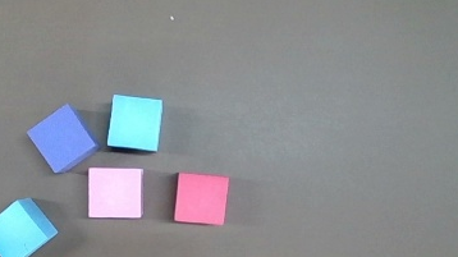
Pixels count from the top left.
[request] For the light blue block at pixel column 136, row 114 to have a larger x coordinate than the purple cube at pixel column 62, row 138, which way must the x-axis increase across the image: left or right?
[reply] Right.
[request] Panning a tight window horizontally from the purple cube at pixel column 62, row 138 toward the light blue block at pixel column 136, row 114: is that a pan to the right or left?
[reply] Right.
